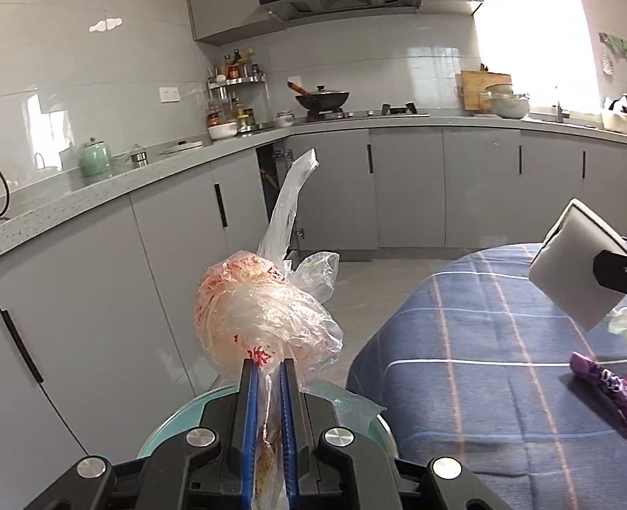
In this image, which is closer: the surface at (369, 156) or the surface at (398, 89)?
the surface at (369, 156)
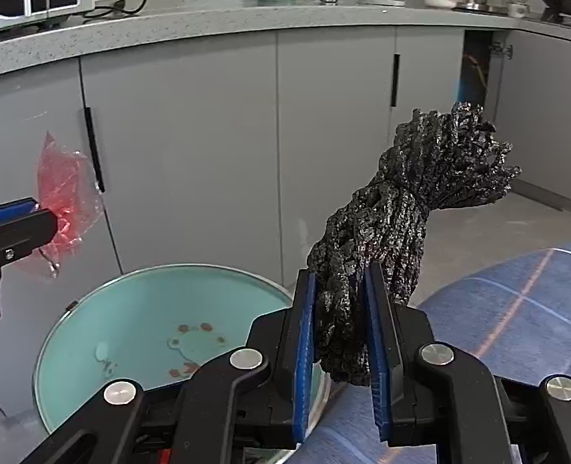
In this image, which is closer: the surface at (372, 454) or the surface at (240, 132)?
the surface at (372, 454)
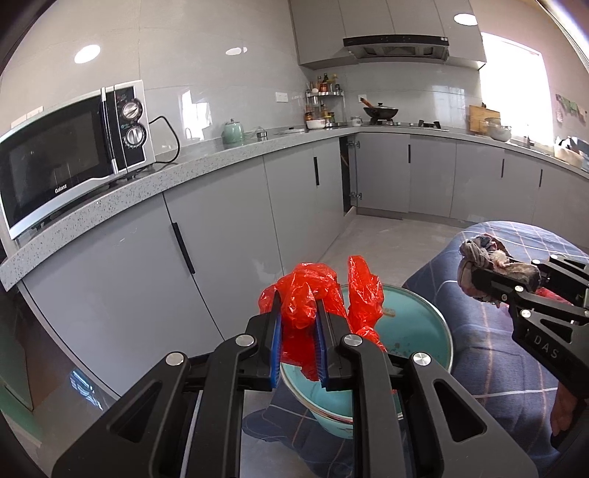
In this image, which is closer: the surface at (423, 263) or the surface at (384, 109)?
the surface at (423, 263)
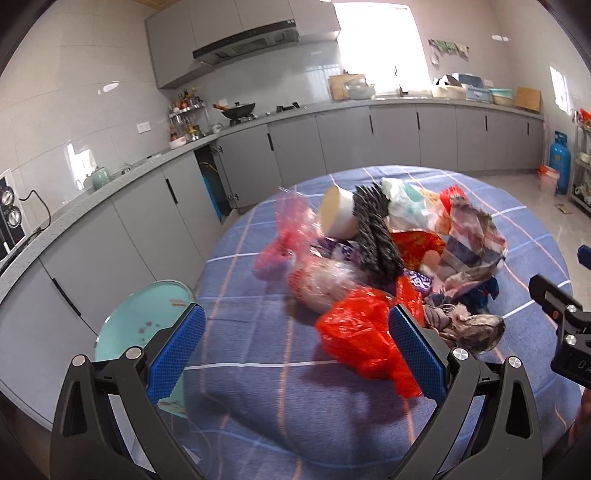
In this image, which is closer: the surface at (325, 86) or the surface at (412, 343)?
the surface at (412, 343)
